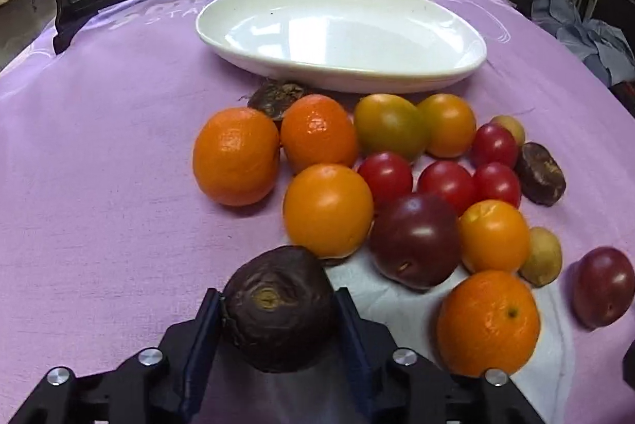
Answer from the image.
1. Depth from the camera, the wrinkled dark fruit at [282, 323] as reference: is the oval white plate at [331, 35] farther or closer?
Farther
2. Which direction in the image, down or up, should the oval white plate at [331, 35] be moved toward the wrinkled dark fruit at [282, 323]?
Down
3. Is the measured width of the wrinkled dark fruit at [282, 323] below 2 cm? Yes or no?
No
